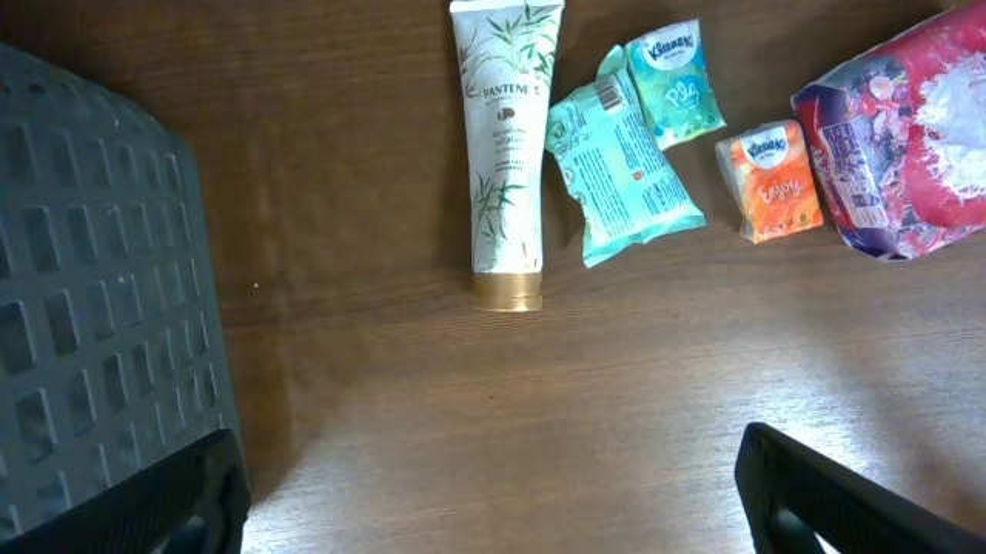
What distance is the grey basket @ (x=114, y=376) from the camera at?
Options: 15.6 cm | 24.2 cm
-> 24.2 cm
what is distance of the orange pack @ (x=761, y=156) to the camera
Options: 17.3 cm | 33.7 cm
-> 33.7 cm
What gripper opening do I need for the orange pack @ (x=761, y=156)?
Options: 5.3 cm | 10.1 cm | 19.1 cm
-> 5.3 cm
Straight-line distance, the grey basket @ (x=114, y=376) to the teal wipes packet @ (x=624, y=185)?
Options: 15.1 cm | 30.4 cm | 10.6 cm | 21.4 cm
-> 30.4 cm
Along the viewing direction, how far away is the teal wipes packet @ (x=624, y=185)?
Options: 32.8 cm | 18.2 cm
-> 32.8 cm
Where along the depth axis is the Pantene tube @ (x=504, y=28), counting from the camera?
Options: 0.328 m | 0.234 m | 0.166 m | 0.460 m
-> 0.328 m
